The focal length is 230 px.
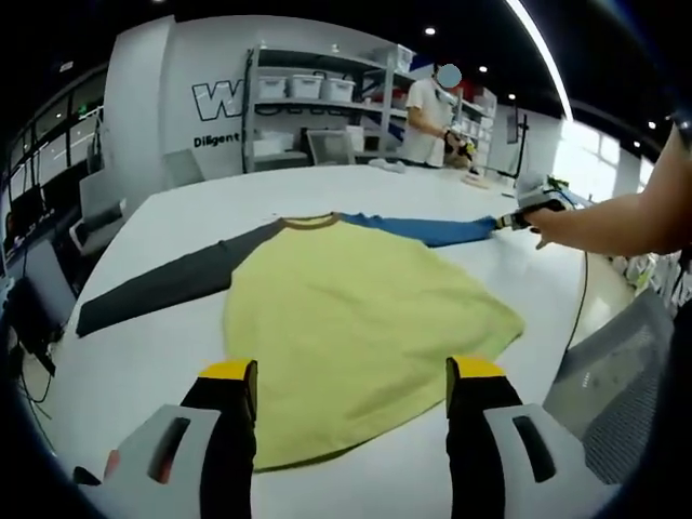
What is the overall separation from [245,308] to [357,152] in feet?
7.92

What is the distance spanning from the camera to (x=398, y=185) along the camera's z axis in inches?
34.12

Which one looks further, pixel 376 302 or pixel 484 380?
pixel 376 302

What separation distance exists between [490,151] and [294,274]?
5486 mm

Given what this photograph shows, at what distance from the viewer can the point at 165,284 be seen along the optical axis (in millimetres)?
263

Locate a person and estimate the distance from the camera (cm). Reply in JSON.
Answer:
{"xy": [430, 115], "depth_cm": 130.4}

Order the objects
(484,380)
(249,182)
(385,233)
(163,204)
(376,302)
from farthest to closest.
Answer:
(249,182), (163,204), (385,233), (376,302), (484,380)

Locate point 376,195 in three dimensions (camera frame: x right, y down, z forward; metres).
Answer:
(0.081, -0.202, 0.706)

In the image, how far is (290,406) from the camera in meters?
0.16

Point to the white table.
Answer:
(163,357)

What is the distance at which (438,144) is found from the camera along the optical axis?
55.99 inches

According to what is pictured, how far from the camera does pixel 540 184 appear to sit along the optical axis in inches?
13.04

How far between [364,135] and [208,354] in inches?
115.53

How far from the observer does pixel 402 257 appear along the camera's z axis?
37.3 centimetres

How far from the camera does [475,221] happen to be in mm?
565

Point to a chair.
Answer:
(104,210)

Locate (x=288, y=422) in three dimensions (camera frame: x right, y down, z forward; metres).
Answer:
(-0.050, 0.129, 0.144)

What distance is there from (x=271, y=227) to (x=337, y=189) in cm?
34.9

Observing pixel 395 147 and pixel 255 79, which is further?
pixel 395 147

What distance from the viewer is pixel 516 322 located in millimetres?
245
